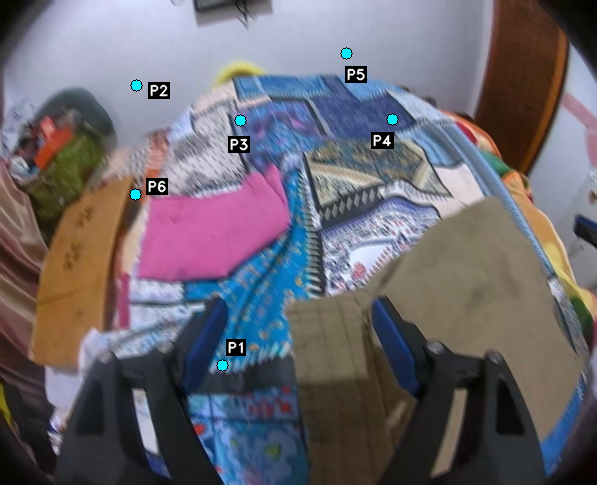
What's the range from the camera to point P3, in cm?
The estimated depth of point P3 from the camera is 46.8 cm.
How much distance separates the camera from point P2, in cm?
Relative to the camera, point P2 sits at a depth of 82.5 cm.
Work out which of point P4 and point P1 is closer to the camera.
For point P4 versus point P1, closer to the camera is point P1.
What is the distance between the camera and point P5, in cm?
Point P5 lies at roughly 106.0 cm from the camera.
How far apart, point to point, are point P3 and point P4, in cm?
distance from point P3 to point P4 is roughly 34.9 cm
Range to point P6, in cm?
In camera coordinates, point P6 has a depth of 54.3 cm.
